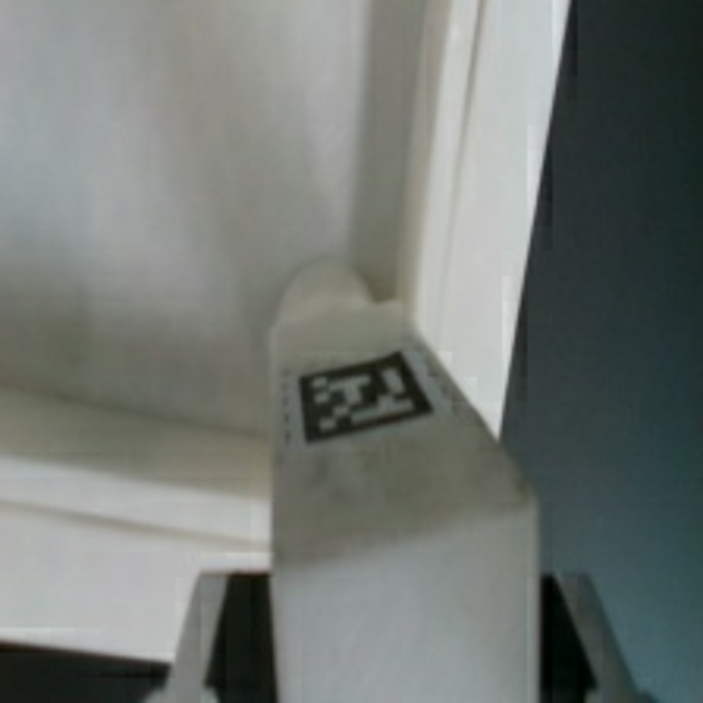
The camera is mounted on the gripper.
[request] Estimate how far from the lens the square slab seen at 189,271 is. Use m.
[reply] approximately 0.145 m
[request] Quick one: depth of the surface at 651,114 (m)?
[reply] approximately 0.160 m
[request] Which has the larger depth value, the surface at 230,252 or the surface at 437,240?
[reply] the surface at 230,252
